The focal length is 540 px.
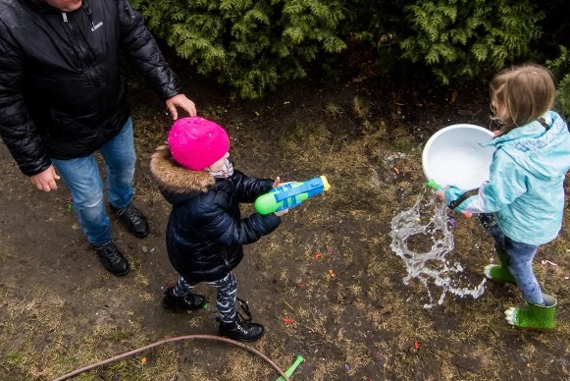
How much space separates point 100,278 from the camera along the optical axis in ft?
11.6

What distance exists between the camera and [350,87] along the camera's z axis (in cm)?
475

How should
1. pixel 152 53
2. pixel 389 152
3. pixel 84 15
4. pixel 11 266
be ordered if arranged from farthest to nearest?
1. pixel 389 152
2. pixel 11 266
3. pixel 152 53
4. pixel 84 15

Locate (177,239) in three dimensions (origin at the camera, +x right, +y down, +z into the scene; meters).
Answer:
(-0.53, 0.24, 2.64)

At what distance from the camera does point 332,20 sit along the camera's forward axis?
404cm

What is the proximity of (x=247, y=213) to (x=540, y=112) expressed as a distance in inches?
85.0

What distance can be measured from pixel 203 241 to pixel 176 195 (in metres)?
0.32

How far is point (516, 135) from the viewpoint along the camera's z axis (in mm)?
2601

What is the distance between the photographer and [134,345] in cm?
322

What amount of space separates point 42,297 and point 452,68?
3422 millimetres

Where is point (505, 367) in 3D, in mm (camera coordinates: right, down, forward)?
(1292, 1037, 3255)

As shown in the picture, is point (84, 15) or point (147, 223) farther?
point (147, 223)

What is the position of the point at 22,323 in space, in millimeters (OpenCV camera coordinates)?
(-1619, 818, 3264)

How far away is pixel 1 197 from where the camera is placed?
154 inches

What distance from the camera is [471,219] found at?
398 centimetres

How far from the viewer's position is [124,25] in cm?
277

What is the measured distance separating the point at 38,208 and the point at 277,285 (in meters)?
1.84

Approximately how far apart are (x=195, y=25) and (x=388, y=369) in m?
2.68

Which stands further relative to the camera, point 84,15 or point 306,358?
point 306,358

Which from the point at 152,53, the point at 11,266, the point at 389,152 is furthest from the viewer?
the point at 389,152

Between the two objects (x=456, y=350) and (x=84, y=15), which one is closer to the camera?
(x=84, y=15)

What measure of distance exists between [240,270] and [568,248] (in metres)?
2.28

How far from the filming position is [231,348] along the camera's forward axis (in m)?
3.24
